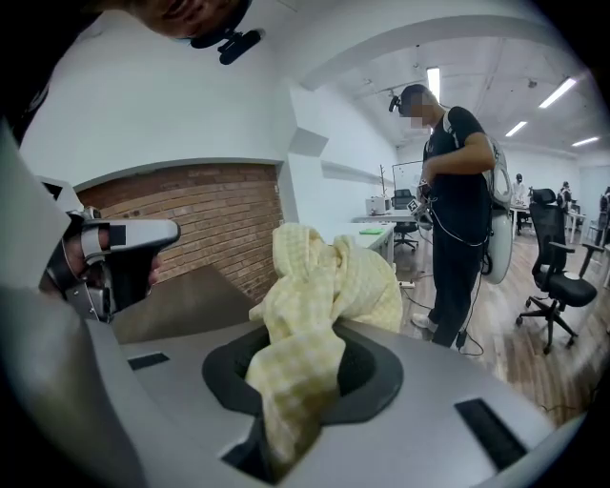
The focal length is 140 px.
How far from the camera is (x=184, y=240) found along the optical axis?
726 millimetres

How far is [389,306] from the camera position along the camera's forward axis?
0.10 metres

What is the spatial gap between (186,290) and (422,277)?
2.20 m

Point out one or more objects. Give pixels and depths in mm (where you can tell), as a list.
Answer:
- cloth (324, 285): 93 mm
- person (460, 190)
- office chair (558, 277)

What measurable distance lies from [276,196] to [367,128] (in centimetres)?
273.2

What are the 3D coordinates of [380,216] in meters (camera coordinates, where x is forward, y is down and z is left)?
(1.815, -0.395, -1.012)

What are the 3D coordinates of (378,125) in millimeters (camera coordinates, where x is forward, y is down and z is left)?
(2825, -3091, -1859)

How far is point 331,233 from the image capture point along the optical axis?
1152 millimetres

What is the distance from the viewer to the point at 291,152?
1031 mm

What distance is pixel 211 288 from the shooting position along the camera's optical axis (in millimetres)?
523

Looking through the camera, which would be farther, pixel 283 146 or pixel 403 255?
pixel 403 255

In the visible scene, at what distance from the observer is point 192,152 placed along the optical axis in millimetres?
600

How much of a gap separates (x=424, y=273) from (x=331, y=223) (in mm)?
1417

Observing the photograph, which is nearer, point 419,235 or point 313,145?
point 313,145

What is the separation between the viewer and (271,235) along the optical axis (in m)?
1.19

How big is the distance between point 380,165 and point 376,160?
0.569 feet

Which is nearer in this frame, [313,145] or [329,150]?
[313,145]

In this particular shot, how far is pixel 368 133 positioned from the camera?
2.36 meters
